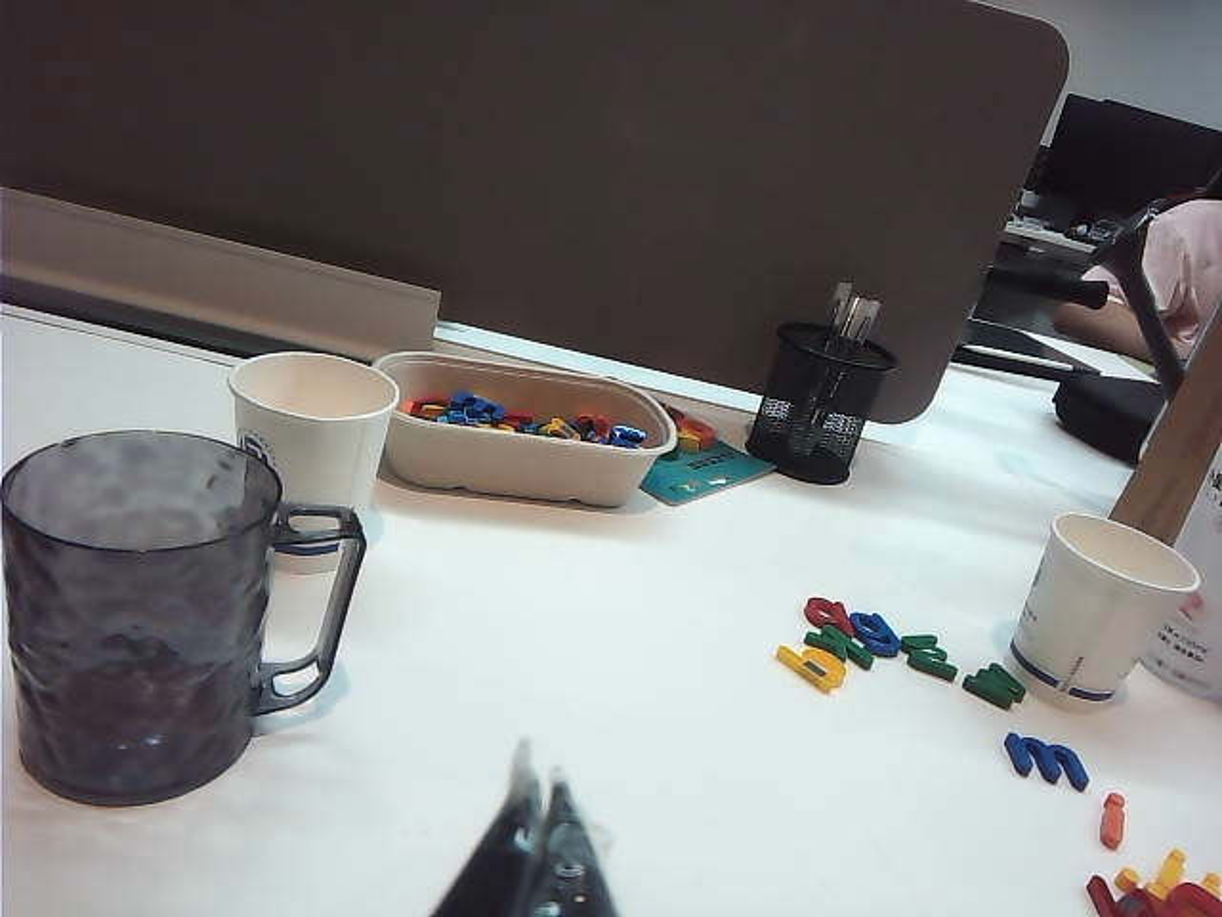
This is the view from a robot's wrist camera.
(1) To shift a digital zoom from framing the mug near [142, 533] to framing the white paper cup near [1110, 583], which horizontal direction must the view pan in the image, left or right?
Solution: right
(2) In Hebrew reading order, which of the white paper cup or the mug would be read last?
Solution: the mug
